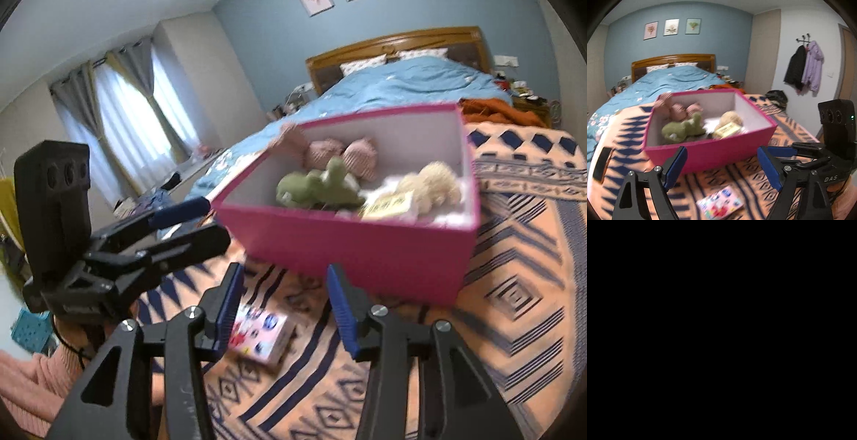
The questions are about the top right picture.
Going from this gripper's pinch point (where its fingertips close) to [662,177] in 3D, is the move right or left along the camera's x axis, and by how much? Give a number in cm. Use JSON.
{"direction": "left", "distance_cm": 4.4}

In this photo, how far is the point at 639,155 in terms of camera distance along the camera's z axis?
0.216m

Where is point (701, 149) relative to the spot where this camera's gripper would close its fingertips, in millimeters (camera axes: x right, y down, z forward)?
(-36, 19, 45)

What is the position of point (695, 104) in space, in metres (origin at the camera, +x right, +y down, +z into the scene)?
(-0.097, -0.049, 0.361)

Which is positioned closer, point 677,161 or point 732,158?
point 677,161

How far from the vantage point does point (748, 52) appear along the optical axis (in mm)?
2093

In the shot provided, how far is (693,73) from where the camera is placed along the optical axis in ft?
5.057

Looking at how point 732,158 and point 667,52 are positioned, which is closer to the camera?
point 732,158

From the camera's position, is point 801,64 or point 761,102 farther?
point 801,64

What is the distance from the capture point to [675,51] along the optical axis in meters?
1.513

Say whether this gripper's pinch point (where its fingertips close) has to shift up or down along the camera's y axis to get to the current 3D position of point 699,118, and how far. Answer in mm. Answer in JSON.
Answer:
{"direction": "up", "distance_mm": 36}

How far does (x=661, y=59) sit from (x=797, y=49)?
7.604ft

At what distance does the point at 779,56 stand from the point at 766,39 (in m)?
0.517

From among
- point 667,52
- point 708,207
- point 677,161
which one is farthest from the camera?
point 667,52

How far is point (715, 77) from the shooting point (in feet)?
5.228

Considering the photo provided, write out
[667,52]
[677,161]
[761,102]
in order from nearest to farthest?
[677,161], [761,102], [667,52]

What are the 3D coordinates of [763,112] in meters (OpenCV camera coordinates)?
(0.113, -0.017, 0.278)

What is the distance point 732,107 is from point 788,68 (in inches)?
58.40

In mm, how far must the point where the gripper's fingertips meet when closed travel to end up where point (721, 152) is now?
79

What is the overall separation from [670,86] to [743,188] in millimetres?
1173

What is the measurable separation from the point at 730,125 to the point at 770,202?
0.778ft

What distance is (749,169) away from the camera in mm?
241

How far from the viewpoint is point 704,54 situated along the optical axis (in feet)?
5.835

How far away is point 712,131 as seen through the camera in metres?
0.340

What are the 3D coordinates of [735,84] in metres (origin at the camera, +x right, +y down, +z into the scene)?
(0.261, -0.682, 2.012)

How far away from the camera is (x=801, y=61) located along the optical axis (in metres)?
0.956

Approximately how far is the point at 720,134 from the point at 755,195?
0.179 meters
